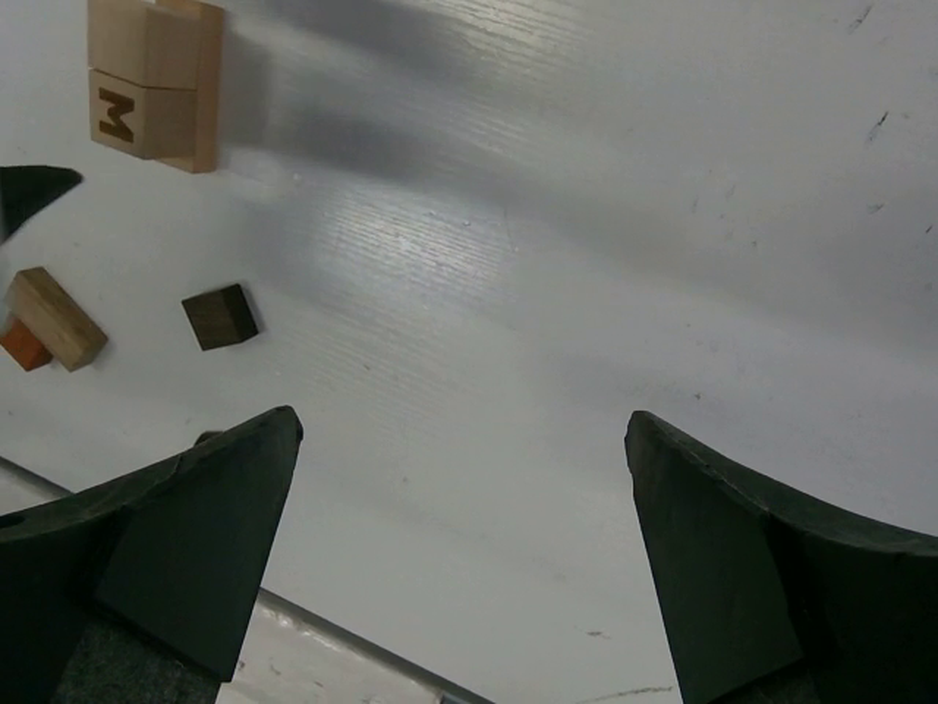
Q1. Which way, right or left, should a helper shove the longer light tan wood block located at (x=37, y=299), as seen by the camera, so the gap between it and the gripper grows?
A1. Left

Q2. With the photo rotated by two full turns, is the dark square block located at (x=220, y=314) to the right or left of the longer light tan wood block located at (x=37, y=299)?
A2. Right

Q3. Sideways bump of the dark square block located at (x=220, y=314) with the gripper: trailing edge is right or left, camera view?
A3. Right

